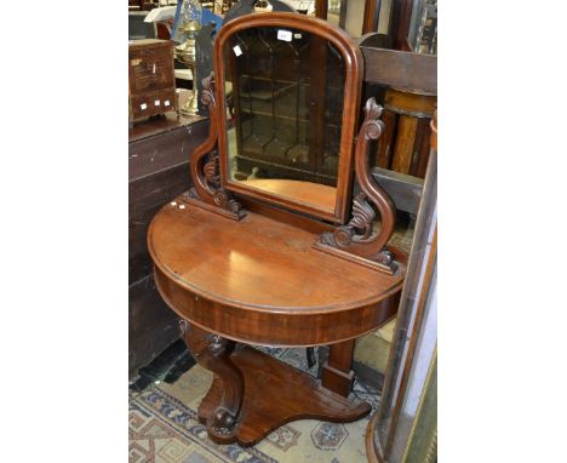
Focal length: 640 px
The depth of the mirror glass is 2.15 m.
The z-distance from the camera to the wooden cabinet at (143, 203) is 2.49 m.
distance from the wooden cabinet at (143, 203) to the scroll carved foot at (223, 370) is roughly 0.72 m
Weighing the scroll carved foot against the spot at (295, 68) for camera distance, the nearer is the spot at (295, 68).
The range from the camera to the spot at (202, 255) is 2.13 m.
A straight line from the spot at (225, 83) to the mirror glass at (284, 114) would be 0.24 m long.
